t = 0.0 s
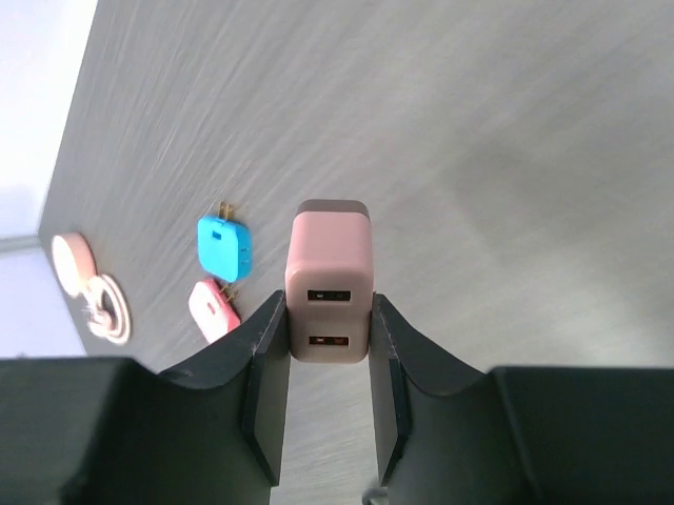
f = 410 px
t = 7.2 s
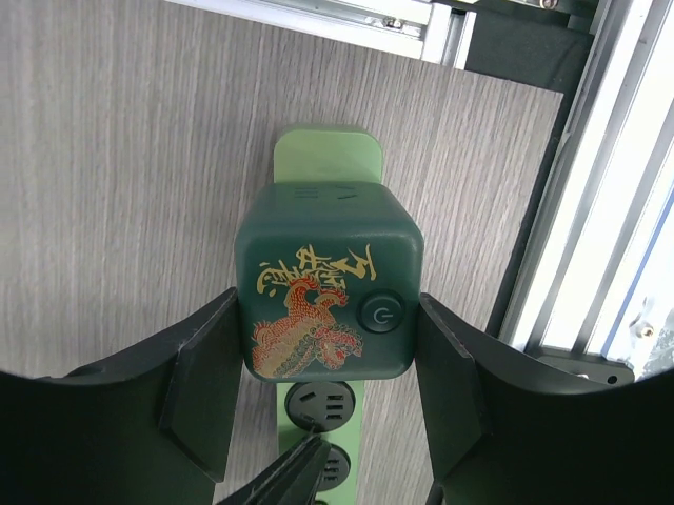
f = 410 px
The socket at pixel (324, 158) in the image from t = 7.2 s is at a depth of 167 millimetres.
